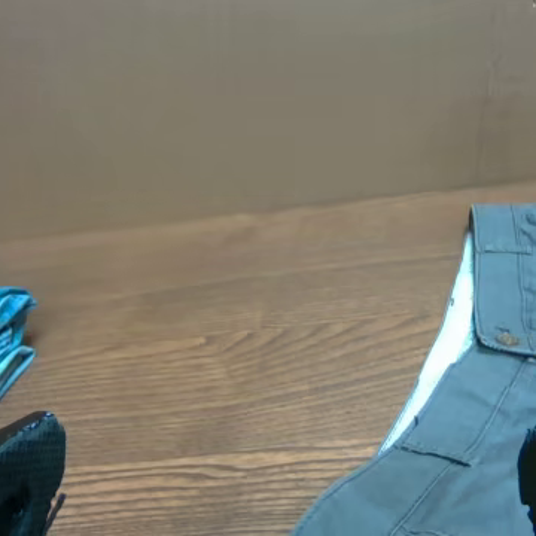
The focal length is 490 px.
The small button at pixel 508,340 lies to the gripper's right.
Only counting the approach direction, the small button at pixel 508,340 is forward of the fingertip plane by 0.226 meters.
